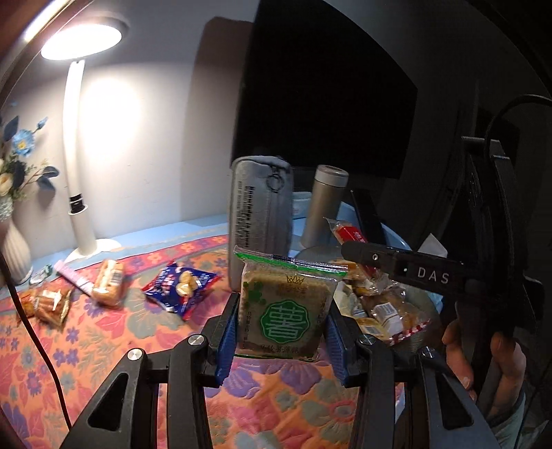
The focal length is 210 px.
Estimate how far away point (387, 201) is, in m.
1.276
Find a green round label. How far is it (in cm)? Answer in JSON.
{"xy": [285, 311], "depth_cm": 9.4}
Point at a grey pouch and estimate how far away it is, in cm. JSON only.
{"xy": [259, 211], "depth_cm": 28.2}
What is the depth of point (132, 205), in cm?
42.0
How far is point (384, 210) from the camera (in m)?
1.310
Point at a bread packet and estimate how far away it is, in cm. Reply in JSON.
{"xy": [108, 282], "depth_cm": 25.4}
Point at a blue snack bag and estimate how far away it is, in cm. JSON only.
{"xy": [179, 284], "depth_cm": 28.2}
